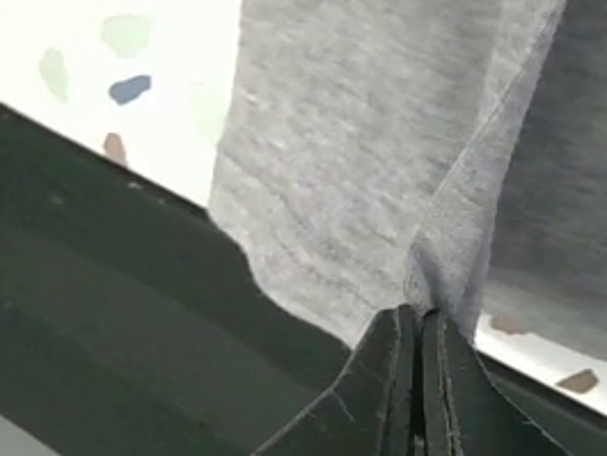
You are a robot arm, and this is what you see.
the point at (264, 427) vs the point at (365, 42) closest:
The point at (365, 42)
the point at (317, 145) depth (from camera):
21 centimeters
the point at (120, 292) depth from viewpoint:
27 centimeters
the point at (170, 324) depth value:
26 centimeters
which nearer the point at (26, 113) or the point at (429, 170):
The point at (429, 170)
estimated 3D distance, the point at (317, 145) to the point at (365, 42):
3 centimeters
